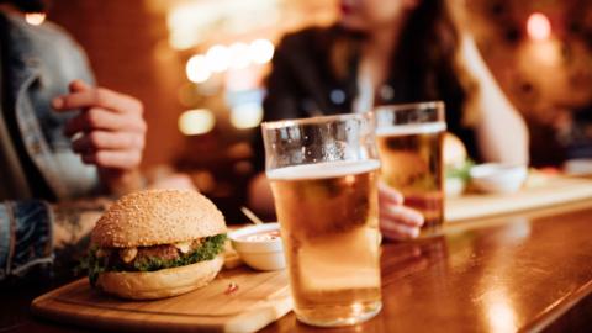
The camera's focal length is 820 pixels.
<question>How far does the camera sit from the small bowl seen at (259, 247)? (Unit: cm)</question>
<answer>70.6</answer>
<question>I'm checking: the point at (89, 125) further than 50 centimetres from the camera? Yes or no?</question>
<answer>Yes</answer>
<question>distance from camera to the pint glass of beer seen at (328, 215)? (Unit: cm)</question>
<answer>58.3</answer>
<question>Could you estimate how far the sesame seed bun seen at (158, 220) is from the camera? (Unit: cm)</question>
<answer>66.9</answer>
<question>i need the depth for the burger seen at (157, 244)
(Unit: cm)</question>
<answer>66.8</answer>
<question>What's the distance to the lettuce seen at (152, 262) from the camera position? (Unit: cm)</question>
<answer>66.0</answer>
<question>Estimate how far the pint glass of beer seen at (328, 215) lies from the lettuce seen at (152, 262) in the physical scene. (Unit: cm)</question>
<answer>16.5</answer>
